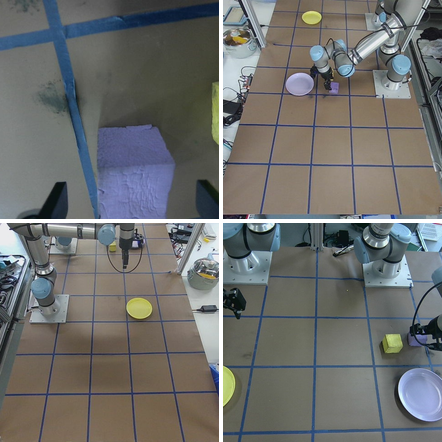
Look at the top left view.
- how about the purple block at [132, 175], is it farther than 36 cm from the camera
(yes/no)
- No
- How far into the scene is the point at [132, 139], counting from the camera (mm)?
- 184 mm
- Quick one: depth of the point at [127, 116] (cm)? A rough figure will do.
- 20 cm
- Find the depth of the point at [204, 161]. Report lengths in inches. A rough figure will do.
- 9 in
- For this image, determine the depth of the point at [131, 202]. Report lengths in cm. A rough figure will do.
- 16 cm
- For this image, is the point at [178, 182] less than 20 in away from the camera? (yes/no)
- Yes
